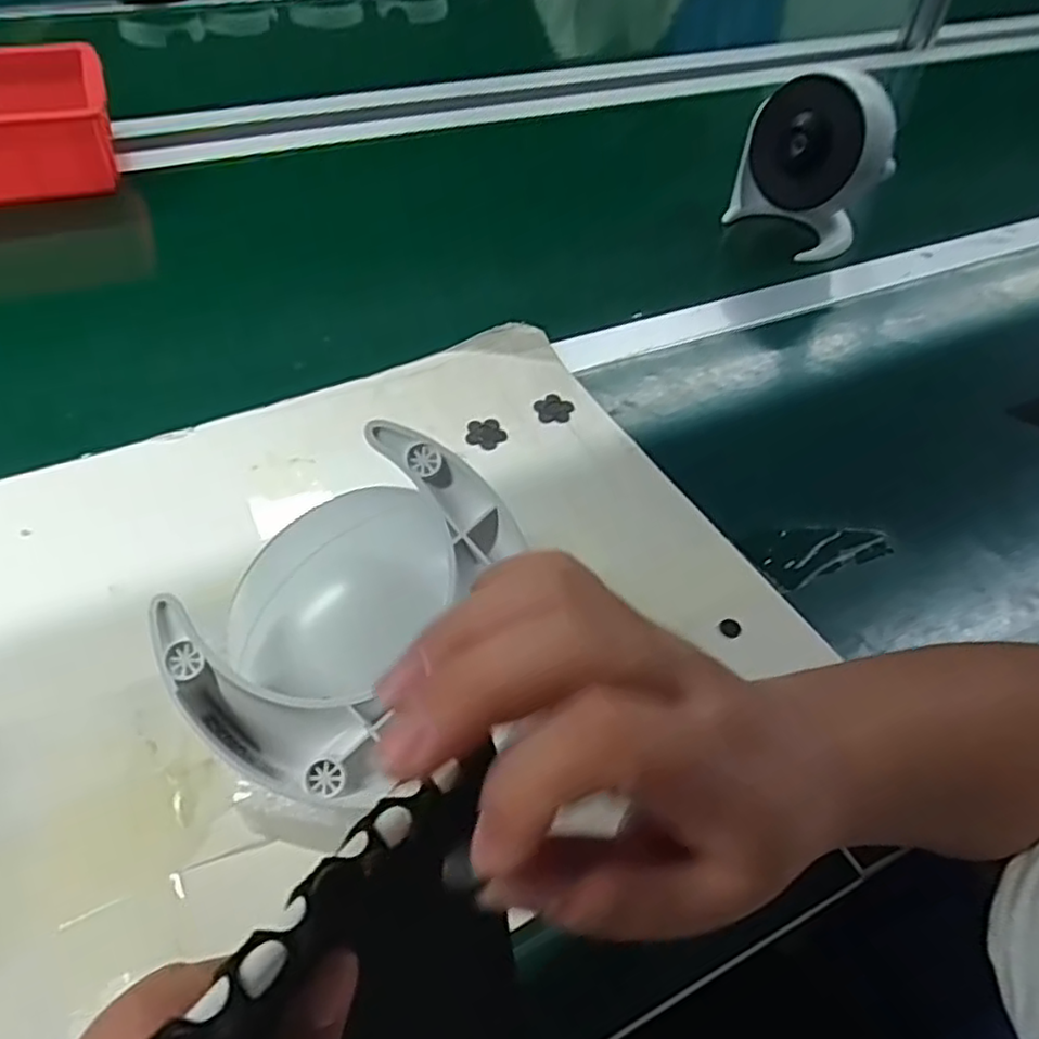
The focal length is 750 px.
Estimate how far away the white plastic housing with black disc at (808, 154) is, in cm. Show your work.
Edges: (883, 86), (793, 261)
True span ~ 17.5 cm
Span in the image = sqrt((883 - 793)**2 + (261 - 86)**2) = 197 px
Distance from the camera = focal length * true span / span in the image = 750 * 17.5 / 197 = 66.6 cm
